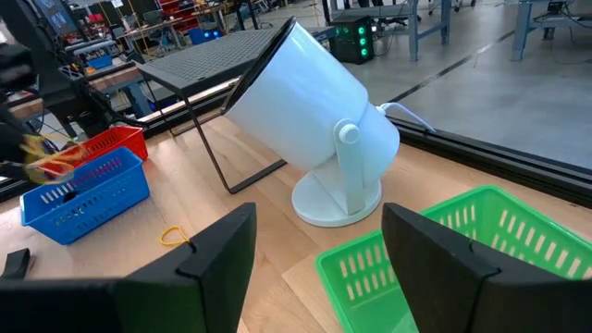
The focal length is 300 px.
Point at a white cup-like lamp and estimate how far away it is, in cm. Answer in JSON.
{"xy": [297, 103], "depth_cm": 23.5}
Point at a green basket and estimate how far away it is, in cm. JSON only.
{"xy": [486, 214], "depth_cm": 23.5}
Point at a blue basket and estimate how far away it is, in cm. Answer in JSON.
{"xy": [107, 185], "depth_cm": 40.5}
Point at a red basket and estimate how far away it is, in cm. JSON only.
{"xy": [112, 135], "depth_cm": 60.8}
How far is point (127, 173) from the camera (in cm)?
41.8
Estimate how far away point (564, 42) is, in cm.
249.1
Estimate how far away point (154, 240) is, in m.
0.37
